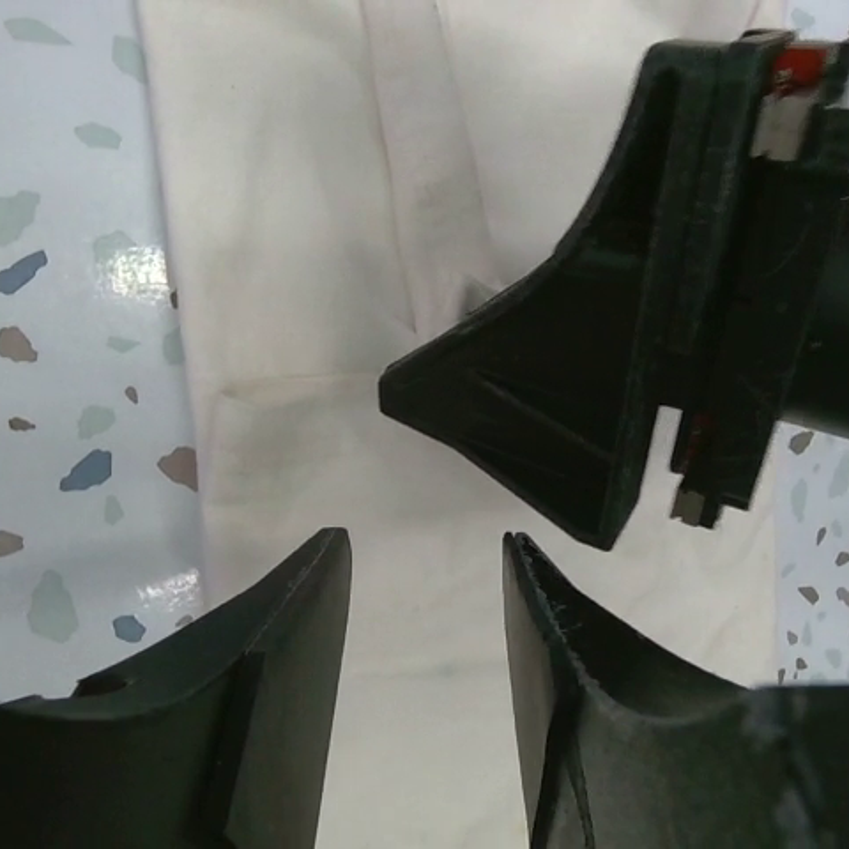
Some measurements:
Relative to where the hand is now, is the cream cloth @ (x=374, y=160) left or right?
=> left
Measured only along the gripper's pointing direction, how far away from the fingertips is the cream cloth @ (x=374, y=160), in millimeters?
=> 141
